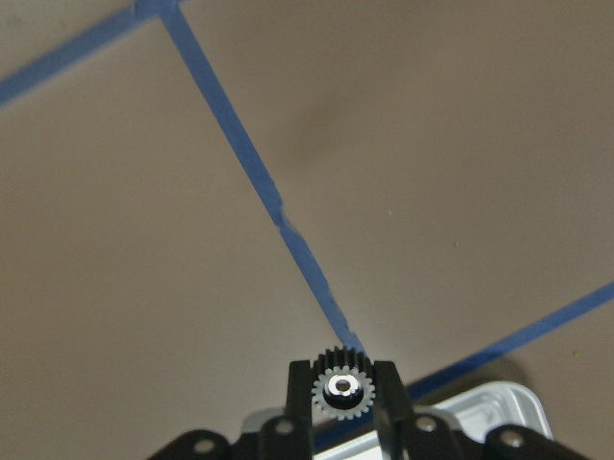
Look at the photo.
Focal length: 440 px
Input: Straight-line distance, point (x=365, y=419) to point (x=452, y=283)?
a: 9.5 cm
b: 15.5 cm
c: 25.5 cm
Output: a
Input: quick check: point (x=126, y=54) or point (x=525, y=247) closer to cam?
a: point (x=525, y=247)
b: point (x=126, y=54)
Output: b
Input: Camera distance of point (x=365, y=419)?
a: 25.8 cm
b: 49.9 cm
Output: a
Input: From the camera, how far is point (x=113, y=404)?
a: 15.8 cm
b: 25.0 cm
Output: b
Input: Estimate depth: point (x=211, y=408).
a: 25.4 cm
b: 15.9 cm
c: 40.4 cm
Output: a
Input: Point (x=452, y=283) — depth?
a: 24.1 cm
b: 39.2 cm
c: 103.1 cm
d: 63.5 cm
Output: a
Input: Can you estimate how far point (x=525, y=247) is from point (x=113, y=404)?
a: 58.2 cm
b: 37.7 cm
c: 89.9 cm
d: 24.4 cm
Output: d
